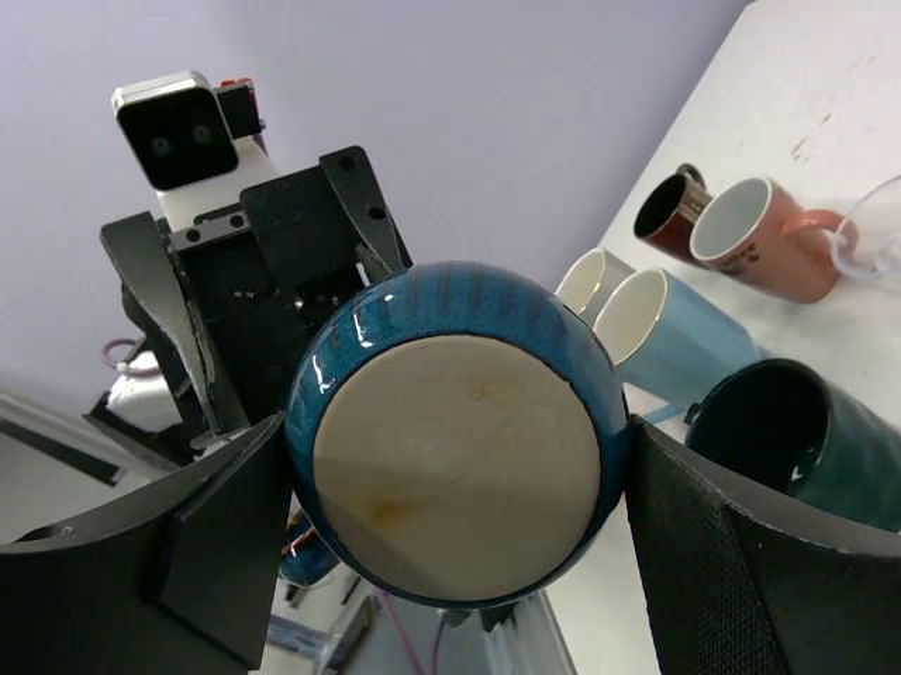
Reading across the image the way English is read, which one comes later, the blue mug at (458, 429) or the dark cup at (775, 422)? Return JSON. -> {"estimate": "the dark cup"}
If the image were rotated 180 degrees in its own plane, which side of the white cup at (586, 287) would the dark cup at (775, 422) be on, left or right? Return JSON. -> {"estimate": "left"}
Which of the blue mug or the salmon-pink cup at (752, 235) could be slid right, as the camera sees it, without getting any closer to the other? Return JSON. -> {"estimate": "the salmon-pink cup"}
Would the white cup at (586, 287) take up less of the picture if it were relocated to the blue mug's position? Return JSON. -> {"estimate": "no"}
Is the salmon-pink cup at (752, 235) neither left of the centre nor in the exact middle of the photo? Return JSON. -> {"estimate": "yes"}
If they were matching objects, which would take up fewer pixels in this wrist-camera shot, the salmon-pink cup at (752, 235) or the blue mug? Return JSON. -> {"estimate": "the salmon-pink cup"}
